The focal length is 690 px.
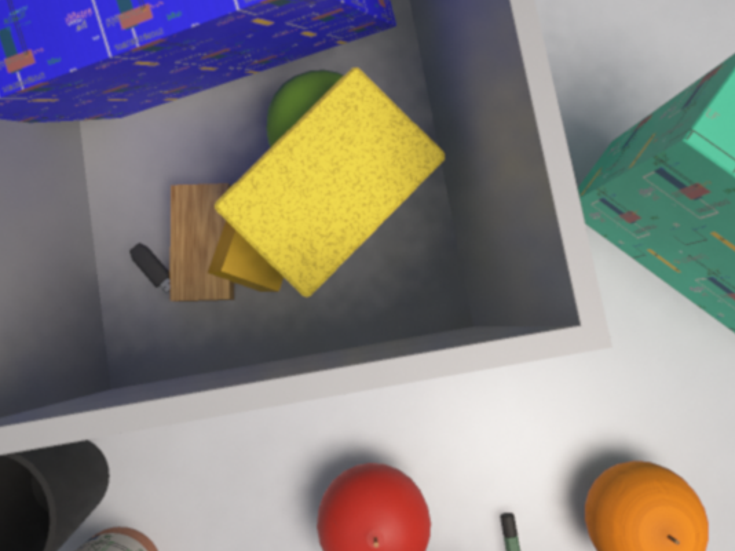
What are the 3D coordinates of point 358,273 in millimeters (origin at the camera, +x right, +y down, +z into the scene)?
(-6, -2, 462)

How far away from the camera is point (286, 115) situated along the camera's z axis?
0.390 m

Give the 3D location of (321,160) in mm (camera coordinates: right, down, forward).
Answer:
(-23, -59, 346)

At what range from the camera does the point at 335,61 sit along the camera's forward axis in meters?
0.472

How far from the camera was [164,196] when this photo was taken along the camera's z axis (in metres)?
0.463

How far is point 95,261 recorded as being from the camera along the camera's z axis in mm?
458

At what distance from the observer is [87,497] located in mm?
400

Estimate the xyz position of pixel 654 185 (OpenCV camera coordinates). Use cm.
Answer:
(14.7, -4.7, 35.4)

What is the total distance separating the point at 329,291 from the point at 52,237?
0.174 metres

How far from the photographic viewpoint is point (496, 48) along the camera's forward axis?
284mm

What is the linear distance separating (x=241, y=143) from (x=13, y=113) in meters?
0.157

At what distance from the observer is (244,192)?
343 mm

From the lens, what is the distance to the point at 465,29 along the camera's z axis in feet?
1.081

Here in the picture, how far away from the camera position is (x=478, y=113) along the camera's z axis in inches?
13.25
